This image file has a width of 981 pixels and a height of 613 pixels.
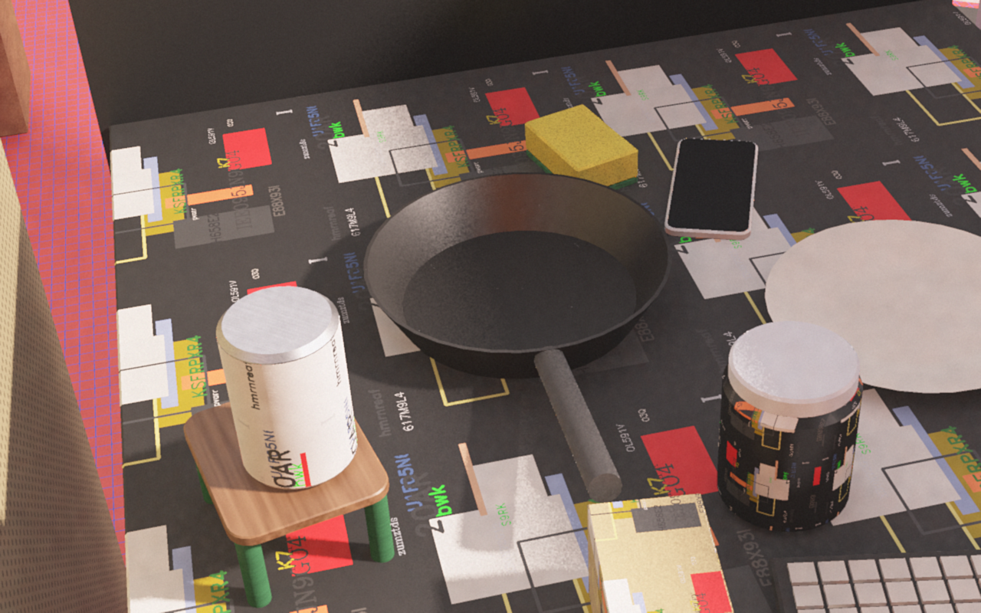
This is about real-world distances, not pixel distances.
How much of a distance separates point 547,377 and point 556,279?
177mm

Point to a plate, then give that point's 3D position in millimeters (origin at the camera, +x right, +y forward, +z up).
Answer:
(890,299), at (311, 1162, 5)

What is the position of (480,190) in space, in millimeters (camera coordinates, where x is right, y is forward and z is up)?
(-9, 1256, 97)

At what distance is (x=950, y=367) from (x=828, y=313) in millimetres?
106

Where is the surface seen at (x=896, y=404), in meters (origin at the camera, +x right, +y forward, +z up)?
(0.291, 1.072, -0.071)

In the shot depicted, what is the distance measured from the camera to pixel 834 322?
114.3 cm

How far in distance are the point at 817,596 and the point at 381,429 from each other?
336 mm

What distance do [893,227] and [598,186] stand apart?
24.2 centimetres

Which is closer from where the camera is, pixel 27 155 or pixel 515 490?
pixel 515 490

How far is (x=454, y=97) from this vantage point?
1.457 meters

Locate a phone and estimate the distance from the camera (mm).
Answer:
(712,189), 1290 mm

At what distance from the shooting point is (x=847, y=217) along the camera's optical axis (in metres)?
1.260

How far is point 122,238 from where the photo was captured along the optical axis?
129.2 centimetres

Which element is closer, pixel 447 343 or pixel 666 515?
pixel 666 515

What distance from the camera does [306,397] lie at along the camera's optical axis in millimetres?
892

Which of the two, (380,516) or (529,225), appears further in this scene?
(529,225)

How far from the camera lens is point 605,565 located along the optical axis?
859mm

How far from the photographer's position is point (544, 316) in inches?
46.01

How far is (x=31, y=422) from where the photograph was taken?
1339 millimetres
